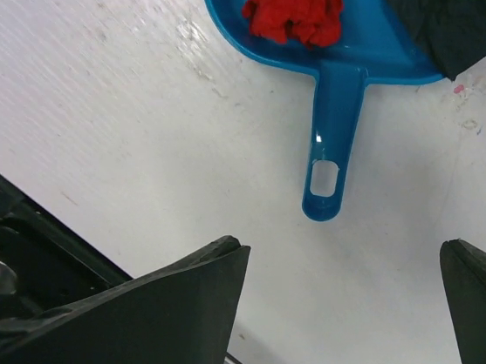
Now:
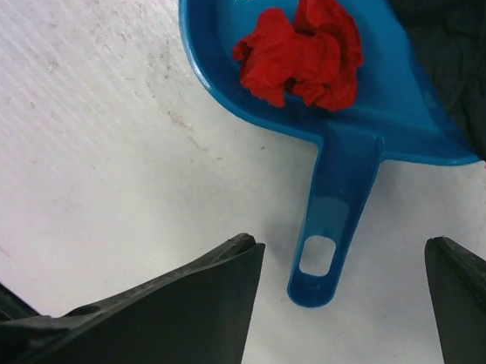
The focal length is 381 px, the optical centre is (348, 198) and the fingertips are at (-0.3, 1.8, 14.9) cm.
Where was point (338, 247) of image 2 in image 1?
[339, 170]
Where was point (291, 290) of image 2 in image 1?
[305, 209]
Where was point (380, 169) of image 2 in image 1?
[366, 95]
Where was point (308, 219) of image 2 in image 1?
[313, 147]
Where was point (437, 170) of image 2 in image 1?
[414, 96]
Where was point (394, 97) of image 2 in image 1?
[372, 36]
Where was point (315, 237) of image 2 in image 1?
[320, 161]
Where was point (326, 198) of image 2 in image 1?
[325, 129]
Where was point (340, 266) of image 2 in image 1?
[343, 186]
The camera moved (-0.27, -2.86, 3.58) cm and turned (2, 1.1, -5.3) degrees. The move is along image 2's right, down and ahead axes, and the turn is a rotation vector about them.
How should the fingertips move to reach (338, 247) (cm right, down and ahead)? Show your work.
Match in image 1: (339, 170)
Lens distortion: small
Without the rotation = (339, 170) rotated by (-2, -1.1, 5.3) degrees = (334, 182)
Disparity in y = 182 - 247 = -65 px
Pixels from centre = 182 - 198 = -16 px
Depth = (focal length × move down - pixels from centre × move ahead) / disparity = (381 × (-2.86) - (-16) × 3.58) / (-65) = (-1089.66 - (-57.28)) / (-65) = -1032.38 / (-65) = 15.9 cm
Right of the camera = (x - centre x) × depth / focal length = (338 - 348) × 15.9 / 381 = -0.4 cm
Down from the camera = (y - centre y) × depth / focal length = (247 - 198) × 15.9 / 381 = 2.0 cm
Offset = (right, down, depth) - fingertips = (-0.4, 2.0, 15.9) - (-0.3, 1.8, 14.9) = (-0.1, 0.2, 1.0) cm
Would closing now pinch that exact spot? yes
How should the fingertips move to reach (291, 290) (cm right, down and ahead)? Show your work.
Match in image 1: (305, 209)
Lens distortion: small
Without the rotation = (305, 209) rotated by (-2, -1.1, 5.3) degrees = (296, 218)
Disparity in y = 218 - 290 = -72 px
Pixels from centre = 218 - 198 = 20 px
Depth = (focal length × move down - pixels from centre × move ahead) / disparity = (381 × (-2.86) - 20 × 3.58) / (-72) = (-1089.66 - 71.6) / (-72) = -1161.26 / (-72) = 16.1 cm
Right of the camera = (x - centre x) × depth / focal length = (291 - 348) × 16.1 / 381 = -2.4 cm
Down from the camera = (y - centre y) × depth / focal length = (290 - 198) × 16.1 / 381 = 3.9 cm
Offset = (right, down, depth) - fingertips = (-2.4, 3.9, 16.1) - (-0.3, 1.8, 14.9) = (-2.1, 2.1, 1.2) cm
Would closing now pinch that exact spot? no
